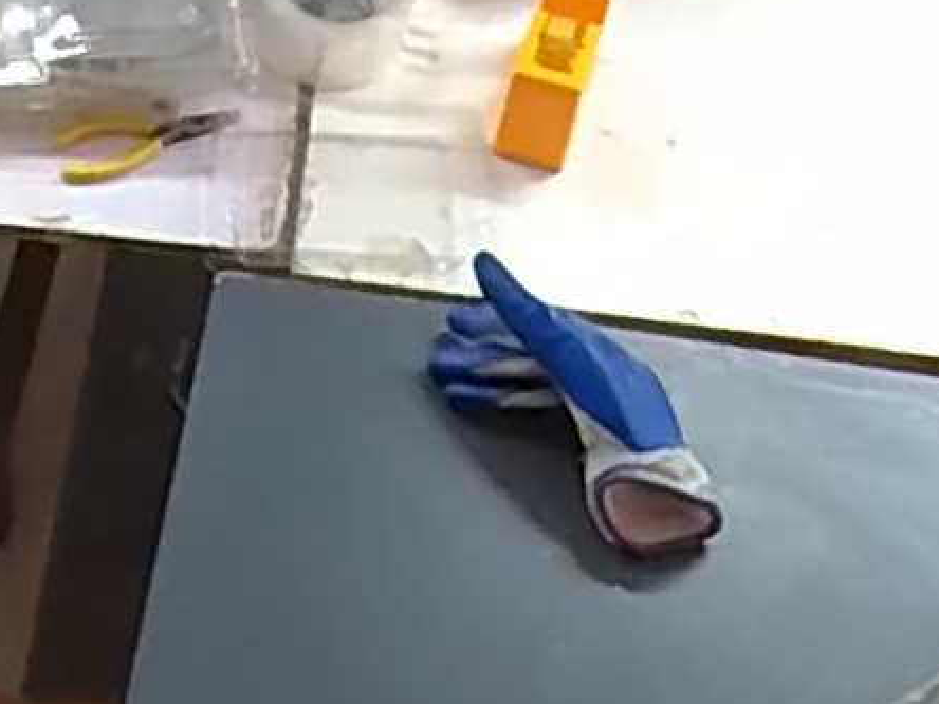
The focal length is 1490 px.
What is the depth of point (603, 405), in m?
0.803
